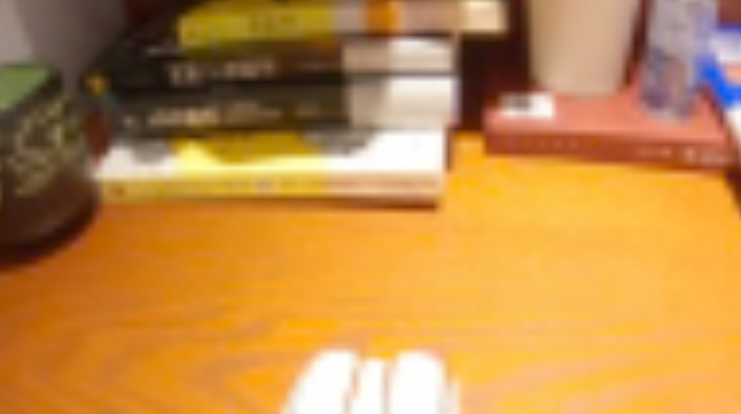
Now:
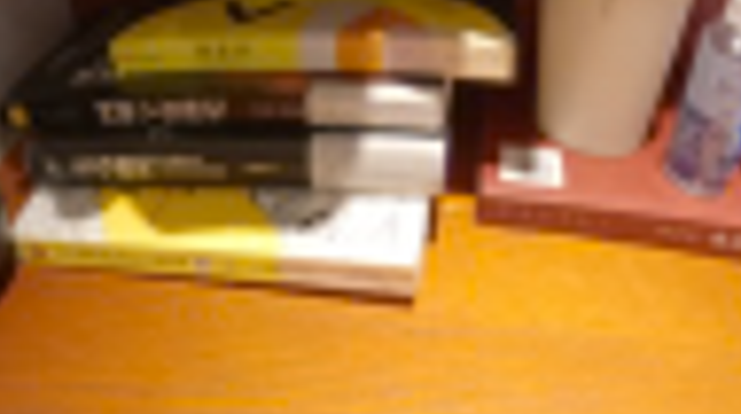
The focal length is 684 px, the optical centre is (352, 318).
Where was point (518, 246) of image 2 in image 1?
[523, 169]
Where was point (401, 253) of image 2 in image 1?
[426, 164]
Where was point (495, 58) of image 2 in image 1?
[490, 16]
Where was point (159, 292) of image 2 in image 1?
[226, 215]
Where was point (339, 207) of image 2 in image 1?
[373, 138]
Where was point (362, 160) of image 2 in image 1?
[390, 98]
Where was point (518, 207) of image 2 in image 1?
[519, 136]
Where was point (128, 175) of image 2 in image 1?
[196, 123]
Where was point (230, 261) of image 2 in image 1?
[286, 184]
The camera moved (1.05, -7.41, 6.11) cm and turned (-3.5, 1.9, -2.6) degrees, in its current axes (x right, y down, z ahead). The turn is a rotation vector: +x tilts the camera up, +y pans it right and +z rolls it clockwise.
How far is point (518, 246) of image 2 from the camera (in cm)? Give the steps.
Same point in image 1: (523, 169)
Lens distortion: small
With the camera's turn undone = (523, 169) rotated by (3.5, -1.9, 2.6) degrees = (509, 133)
Shift in y = 133 - 246 = -113 px
Pixels from centre = 133 - 318 = -185 px
Depth = (focal length × move down - pixels from centre × move ahead) / shift = (684 × (-7.41) - (-185) × 6.11) / (-113) = (-5068.44 - (-1130.35)) / (-113) = -3938.09 / (-113) = 34.9 cm
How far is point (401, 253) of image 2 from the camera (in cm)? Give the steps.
Same point in image 1: (426, 164)
Lens distortion: small
With the camera's turn undone = (426, 164) rotated by (3.5, -1.9, 2.6) degrees = (412, 123)
Shift in y = 123 - 253 = -130 px
Pixels from centre = 123 - 318 = -195 px
Depth = (focal length × move down - pixels from centre × move ahead) / shift = (684 × (-7.41) - (-195) × 6.11) / (-130) = (-5068.44 - (-1191.45)) / (-130) = -3876.99 / (-130) = 29.8 cm
